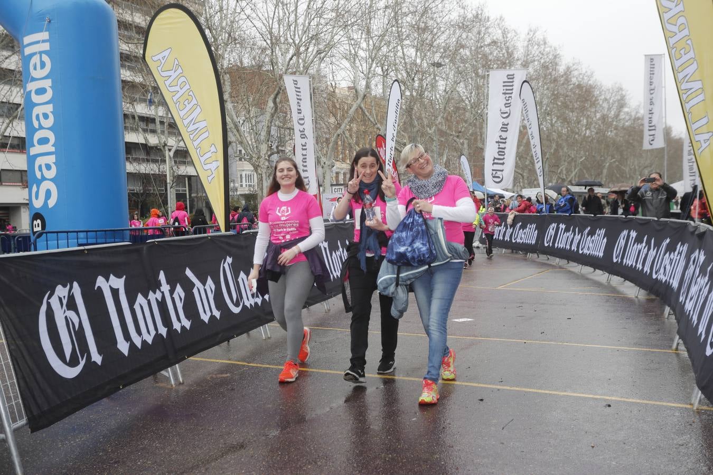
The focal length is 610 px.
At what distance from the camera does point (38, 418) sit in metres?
3.76

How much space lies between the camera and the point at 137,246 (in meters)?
5.12

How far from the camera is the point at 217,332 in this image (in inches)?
242

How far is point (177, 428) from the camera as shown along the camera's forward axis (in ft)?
14.2

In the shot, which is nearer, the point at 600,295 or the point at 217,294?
the point at 217,294

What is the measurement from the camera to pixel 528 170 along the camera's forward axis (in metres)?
75.1

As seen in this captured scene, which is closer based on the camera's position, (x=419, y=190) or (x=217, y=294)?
(x=419, y=190)

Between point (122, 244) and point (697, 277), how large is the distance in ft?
17.2

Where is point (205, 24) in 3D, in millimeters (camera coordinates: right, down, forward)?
(-6159, -8695, 24891)

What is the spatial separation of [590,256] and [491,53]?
35970mm

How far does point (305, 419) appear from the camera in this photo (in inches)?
172

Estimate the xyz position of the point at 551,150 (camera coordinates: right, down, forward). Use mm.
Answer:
(20229, -9030, 63562)

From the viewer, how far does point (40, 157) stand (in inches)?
317

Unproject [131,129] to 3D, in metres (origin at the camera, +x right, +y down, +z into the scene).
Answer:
(-23.90, -11.51, 64.88)

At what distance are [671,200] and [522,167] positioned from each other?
58.9 m

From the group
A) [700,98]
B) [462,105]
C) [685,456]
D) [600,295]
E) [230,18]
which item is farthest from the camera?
[462,105]

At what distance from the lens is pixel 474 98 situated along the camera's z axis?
49.3 m

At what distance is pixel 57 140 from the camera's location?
7.98 metres

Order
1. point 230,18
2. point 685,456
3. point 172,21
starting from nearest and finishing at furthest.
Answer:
point 685,456
point 172,21
point 230,18

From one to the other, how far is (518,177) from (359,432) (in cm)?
7564

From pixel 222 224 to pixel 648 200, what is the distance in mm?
9393

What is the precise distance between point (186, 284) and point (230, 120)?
2284 cm

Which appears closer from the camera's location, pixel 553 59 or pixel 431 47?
pixel 431 47
